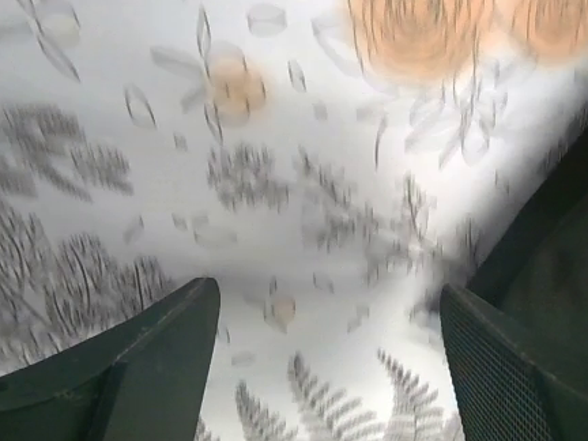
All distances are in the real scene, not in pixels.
Prompt: How far is it from the spot at pixel (x=49, y=87) over to the spot at pixel (x=253, y=364)? Reply in plain English.
Response: distance from the spot at pixel (x=49, y=87) to the spot at pixel (x=253, y=364) is roughly 10 centimetres

Prompt: How far is it from the spot at pixel (x=437, y=112) over to the spot at pixel (x=109, y=392)? Reply in plain English.
Response: distance from the spot at pixel (x=437, y=112) to the spot at pixel (x=109, y=392) is roughly 11 centimetres

Prompt: How far is it from the spot at pixel (x=97, y=218) over to the spot at pixel (x=587, y=61)? Reply in plain English.
Response: distance from the spot at pixel (x=97, y=218) to the spot at pixel (x=587, y=61) is roughly 14 centimetres

Prompt: Does the gap between the lens and the spot at pixel (x=49, y=87) exceed 7 centimetres?
Response: yes

Prompt: camera to the spot at pixel (x=437, y=112) longer than camera to the spot at pixel (x=462, y=262)?
Response: no

Prompt: What's the range from the camera to the spot at pixel (x=109, y=392)? Reply in plain English.
Response: The spot at pixel (x=109, y=392) has a depth from the camera of 8 centimetres.

Prompt: What's the camera's distance to the spot at pixel (x=587, y=61)? Reply in plain English.
Response: The range from the camera to the spot at pixel (x=587, y=61) is 15 centimetres.

